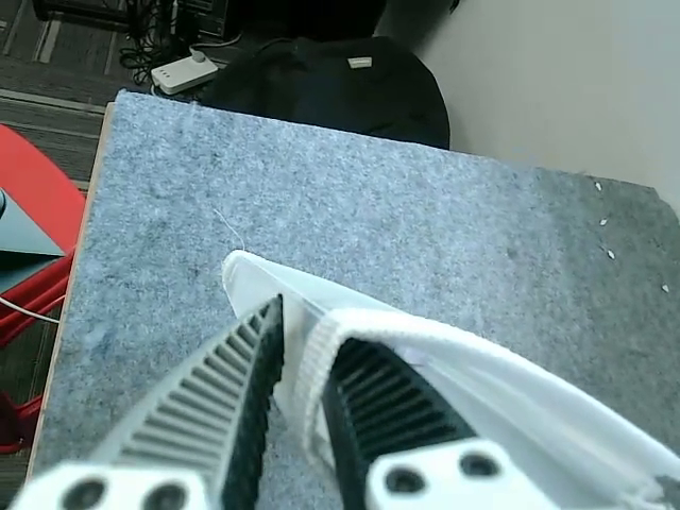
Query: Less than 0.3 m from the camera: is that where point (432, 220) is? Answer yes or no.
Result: No
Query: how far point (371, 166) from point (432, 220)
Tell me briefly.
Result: The distance from point (371, 166) to point (432, 220) is 86 mm.
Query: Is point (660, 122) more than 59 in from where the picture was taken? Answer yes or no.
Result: No
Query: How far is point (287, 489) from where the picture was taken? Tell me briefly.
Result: Point (287, 489) appears at a camera distance of 315 mm.
